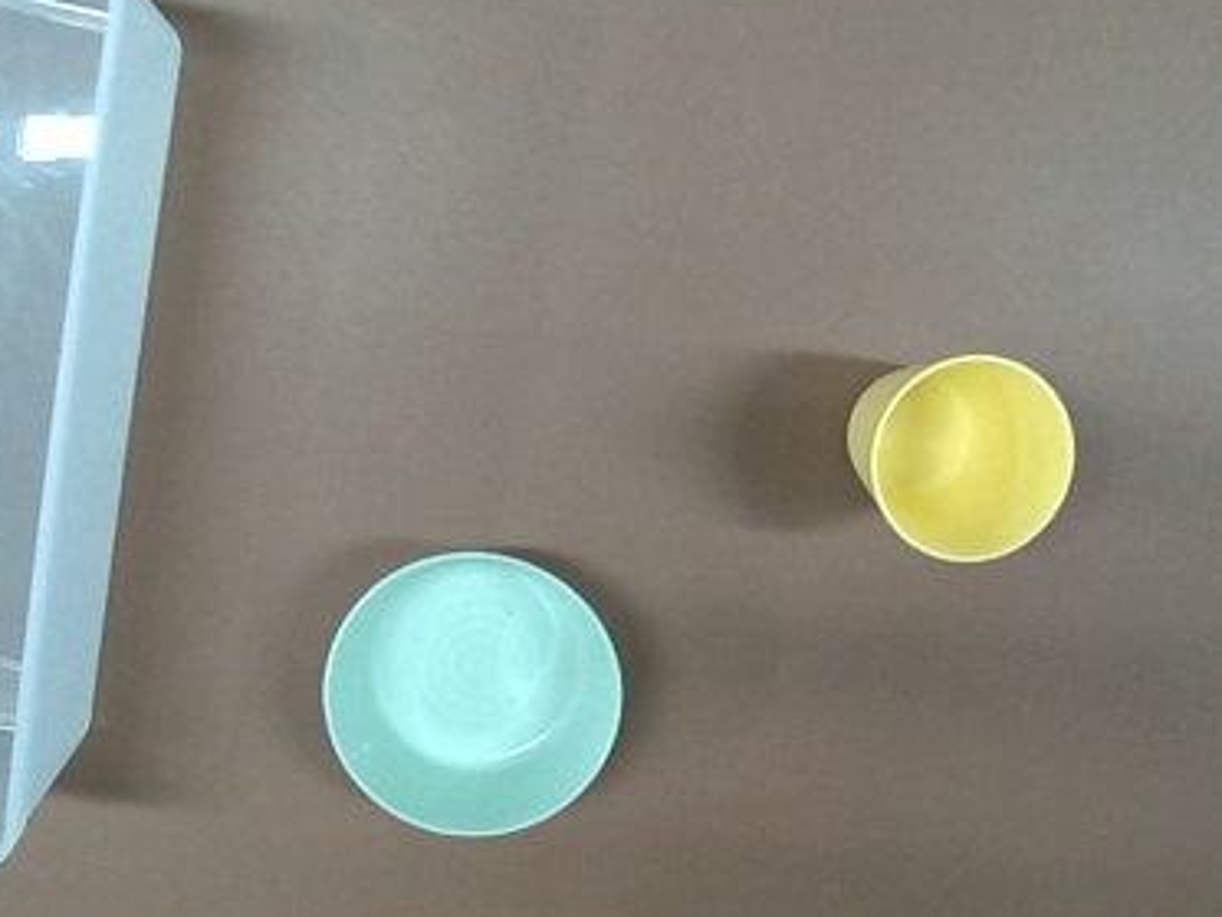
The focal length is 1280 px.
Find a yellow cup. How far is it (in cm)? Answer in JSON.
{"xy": [957, 442], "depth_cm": 54.5}
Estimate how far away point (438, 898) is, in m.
0.58
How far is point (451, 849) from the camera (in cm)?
57.4
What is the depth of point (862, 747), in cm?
57.7
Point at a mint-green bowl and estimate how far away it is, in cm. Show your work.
Location: (471, 688)
Opposite edges: (323, 695), (622, 695)
Apparent size = 622 - 323 = 299 px
Actual size ≈ 12.6 cm
Distance from the camera = focal length × actual size / apparent size = 1280 × 12.6 / 299 = 53.9 cm
